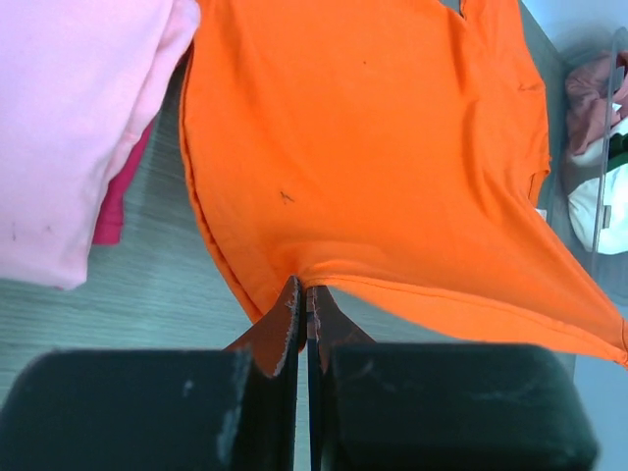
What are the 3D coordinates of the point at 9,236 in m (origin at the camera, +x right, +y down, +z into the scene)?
(-0.137, 0.000, 0.171)

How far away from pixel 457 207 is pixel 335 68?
0.670 ft

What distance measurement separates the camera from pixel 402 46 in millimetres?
411

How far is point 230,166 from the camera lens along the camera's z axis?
10.90 inches

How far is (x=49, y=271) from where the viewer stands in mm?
180

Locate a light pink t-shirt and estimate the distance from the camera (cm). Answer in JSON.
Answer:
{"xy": [69, 129], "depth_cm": 18.8}

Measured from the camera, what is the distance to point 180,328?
271mm

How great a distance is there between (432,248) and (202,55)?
269 millimetres

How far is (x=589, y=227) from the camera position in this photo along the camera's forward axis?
0.679m

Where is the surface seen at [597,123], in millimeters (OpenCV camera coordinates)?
(464, -188, 626)

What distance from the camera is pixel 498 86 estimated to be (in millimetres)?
515

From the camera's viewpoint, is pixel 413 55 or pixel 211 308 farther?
pixel 413 55

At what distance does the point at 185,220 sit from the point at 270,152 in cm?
8.5

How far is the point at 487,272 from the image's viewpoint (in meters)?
0.389

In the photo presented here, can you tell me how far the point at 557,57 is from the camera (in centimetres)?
66.1

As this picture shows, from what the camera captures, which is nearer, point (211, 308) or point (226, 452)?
point (226, 452)

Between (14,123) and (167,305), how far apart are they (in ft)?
0.457

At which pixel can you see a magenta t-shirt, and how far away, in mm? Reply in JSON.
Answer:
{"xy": [111, 214], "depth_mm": 226}

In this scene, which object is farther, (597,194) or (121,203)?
(597,194)
